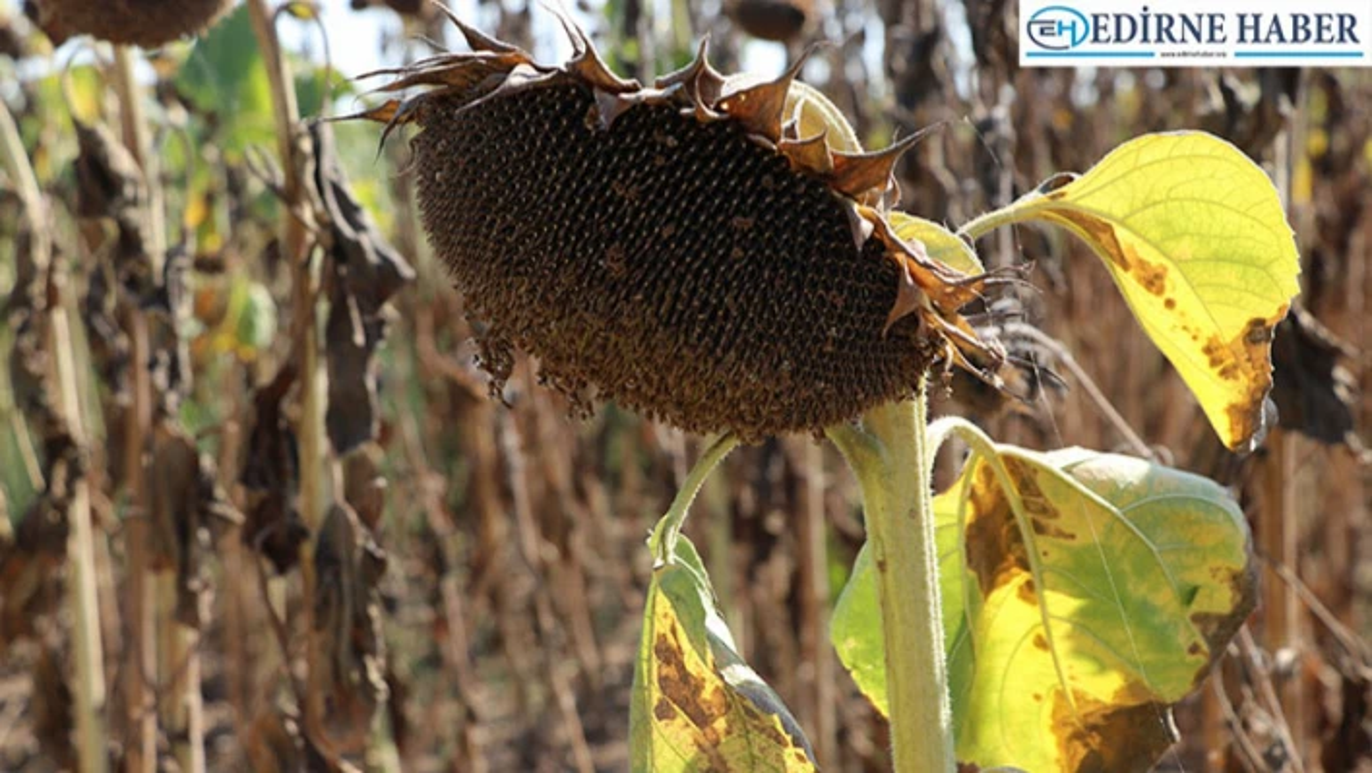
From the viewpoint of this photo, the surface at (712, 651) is 61.9 centimetres away.
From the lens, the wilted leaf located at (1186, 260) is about 66.3 centimetres away.
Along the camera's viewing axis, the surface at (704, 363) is 59.6 centimetres out.
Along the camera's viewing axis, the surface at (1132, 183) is 65.9 centimetres out.
